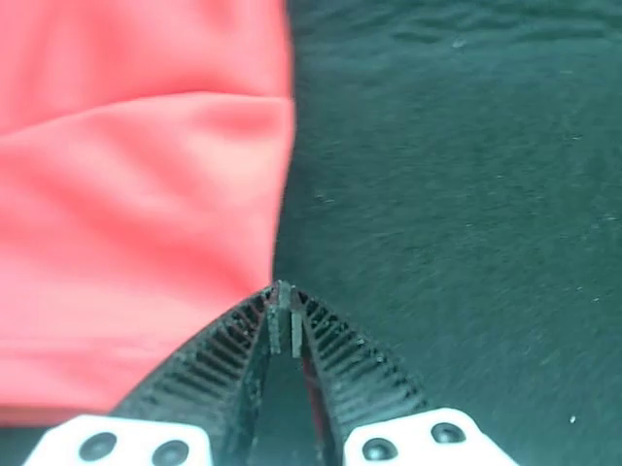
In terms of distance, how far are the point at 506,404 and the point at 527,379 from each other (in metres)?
0.014

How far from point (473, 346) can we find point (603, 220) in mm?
78

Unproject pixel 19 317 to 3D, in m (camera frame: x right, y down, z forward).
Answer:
(-0.087, 0.028, 0.134)

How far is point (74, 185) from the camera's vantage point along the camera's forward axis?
136mm

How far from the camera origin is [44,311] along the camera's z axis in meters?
0.135

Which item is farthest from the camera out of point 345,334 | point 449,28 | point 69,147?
point 449,28

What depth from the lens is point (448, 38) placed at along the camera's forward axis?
0.561 feet

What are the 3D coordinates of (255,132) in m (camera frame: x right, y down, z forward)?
(-0.017, -0.032, 0.148)

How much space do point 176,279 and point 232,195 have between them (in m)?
0.032

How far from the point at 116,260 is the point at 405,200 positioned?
0.105 metres

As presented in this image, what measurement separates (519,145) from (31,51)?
0.178 m

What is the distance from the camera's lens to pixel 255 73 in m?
0.154

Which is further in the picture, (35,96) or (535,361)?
(535,361)

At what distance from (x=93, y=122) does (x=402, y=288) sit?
12.3 centimetres

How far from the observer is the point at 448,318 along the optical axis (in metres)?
0.176

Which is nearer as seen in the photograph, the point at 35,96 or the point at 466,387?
the point at 35,96

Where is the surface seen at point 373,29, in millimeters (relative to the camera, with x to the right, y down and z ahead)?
(25, -74, 165)

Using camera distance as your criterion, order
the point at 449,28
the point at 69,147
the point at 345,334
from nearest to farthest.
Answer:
the point at 345,334 → the point at 69,147 → the point at 449,28

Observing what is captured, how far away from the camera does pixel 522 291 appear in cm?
18.2

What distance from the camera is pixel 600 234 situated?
0.188 metres

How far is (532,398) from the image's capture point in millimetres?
185

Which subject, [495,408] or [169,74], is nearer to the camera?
[169,74]

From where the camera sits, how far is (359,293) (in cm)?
16.8
